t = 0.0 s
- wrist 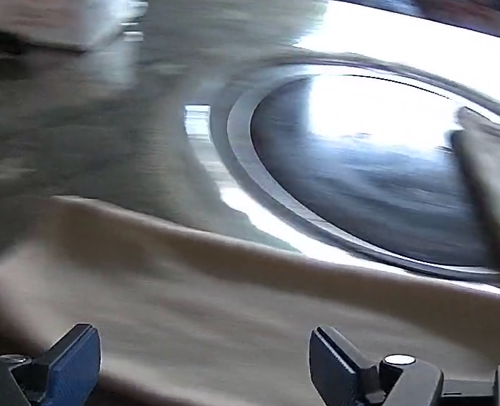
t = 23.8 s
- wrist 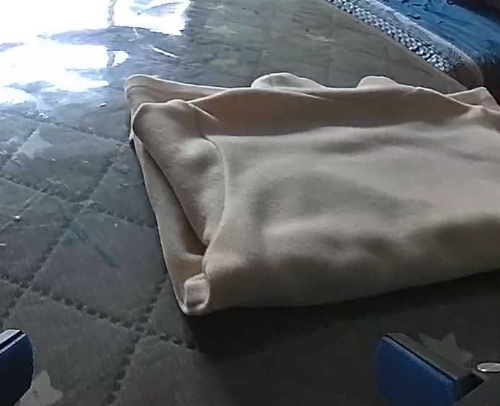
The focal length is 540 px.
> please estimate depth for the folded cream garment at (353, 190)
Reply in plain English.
The folded cream garment at (353, 190) is at a depth of 24.7 cm.
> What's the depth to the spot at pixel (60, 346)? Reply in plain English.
In this image, the depth of the spot at pixel (60, 346) is roughly 18.2 cm.
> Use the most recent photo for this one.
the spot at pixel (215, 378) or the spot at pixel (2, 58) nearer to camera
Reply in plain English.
Comparing the spot at pixel (215, 378) and the spot at pixel (2, 58), the smaller distance from the camera belongs to the spot at pixel (215, 378).
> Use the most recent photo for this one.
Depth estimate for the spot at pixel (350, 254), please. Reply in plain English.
The camera depth at the spot at pixel (350, 254) is 21.5 cm.
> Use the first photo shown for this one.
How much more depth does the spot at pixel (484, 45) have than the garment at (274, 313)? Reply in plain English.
The spot at pixel (484, 45) is farther from the camera than the garment at (274, 313) by 37.2 cm.
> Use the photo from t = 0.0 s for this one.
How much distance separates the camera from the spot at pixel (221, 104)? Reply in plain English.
Measured from the camera, the spot at pixel (221, 104) is 34.9 cm away.
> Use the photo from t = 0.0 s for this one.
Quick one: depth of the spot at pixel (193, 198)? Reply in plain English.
The estimated depth of the spot at pixel (193, 198) from the camera is 26.3 cm.
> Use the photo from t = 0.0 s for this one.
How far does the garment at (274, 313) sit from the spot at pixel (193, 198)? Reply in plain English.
The 3D distance between the spot at pixel (193, 198) and the garment at (274, 313) comes to 8.6 cm.
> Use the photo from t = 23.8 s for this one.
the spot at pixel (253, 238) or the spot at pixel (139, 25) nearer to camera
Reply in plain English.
Comparing the spot at pixel (253, 238) and the spot at pixel (139, 25), the smaller distance from the camera belongs to the spot at pixel (253, 238).
